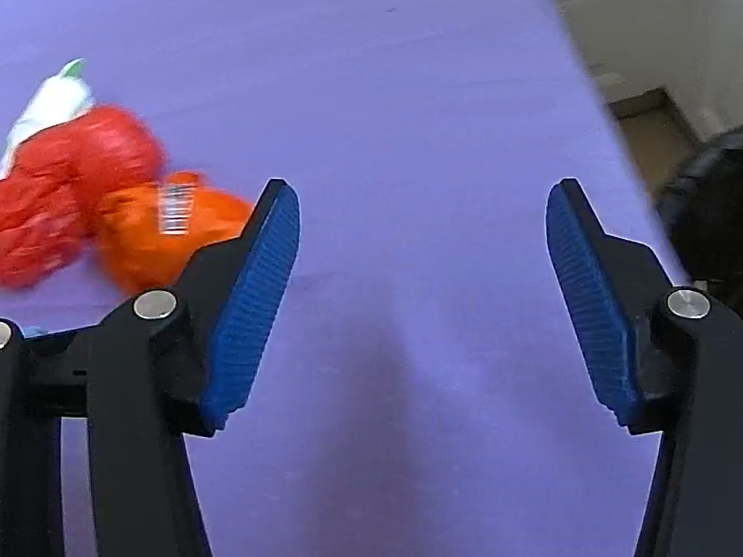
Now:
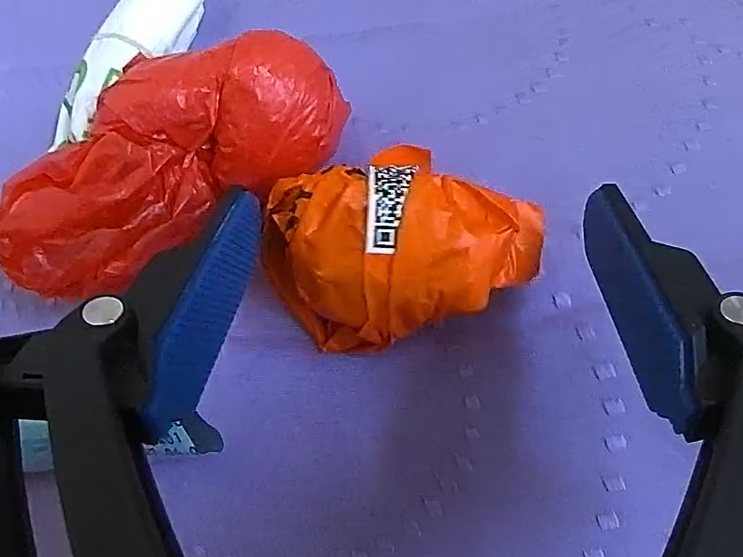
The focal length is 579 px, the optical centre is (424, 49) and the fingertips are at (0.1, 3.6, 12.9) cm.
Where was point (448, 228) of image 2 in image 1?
[209, 218]
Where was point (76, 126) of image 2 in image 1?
[5, 178]
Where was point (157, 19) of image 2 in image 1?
[57, 108]
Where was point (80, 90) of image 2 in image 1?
[6, 155]
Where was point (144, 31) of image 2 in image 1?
[46, 116]
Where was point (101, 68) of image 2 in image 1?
[19, 141]
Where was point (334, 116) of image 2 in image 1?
[145, 155]
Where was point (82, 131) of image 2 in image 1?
[5, 174]
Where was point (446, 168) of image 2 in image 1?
[213, 186]
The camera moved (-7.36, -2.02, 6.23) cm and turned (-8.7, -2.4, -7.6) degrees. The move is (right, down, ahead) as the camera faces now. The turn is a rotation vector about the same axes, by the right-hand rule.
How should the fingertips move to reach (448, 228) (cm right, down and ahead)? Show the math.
Same point in image 1: (209, 218)
Lens distortion: too large to triangulate
Depth ≈ 11.1 cm
Right of the camera ≈ 0.5 cm
Down from the camera ≈ 3.6 cm
From the fingertips = (right, down, depth) − fingertips = (0.5, 3.6, 11.1) − (0.1, 3.6, 12.9) = (0.4, 0.0, -1.8) cm
Would closing now pinch that exact spot? yes
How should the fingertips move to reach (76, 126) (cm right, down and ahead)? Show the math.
Same point in image 1: (5, 178)
Lens distortion: too large to triangulate
Depth ≈ 13.8 cm
Right of the camera ≈ -9.6 cm
Down from the camera ≈ 2.1 cm
From the fingertips = (right, down, depth) − fingertips = (-9.6, 2.1, 13.8) − (0.1, 3.6, 12.9) = (-9.7, -1.5, 0.9) cm
Would closing now pinch that exact spot? no
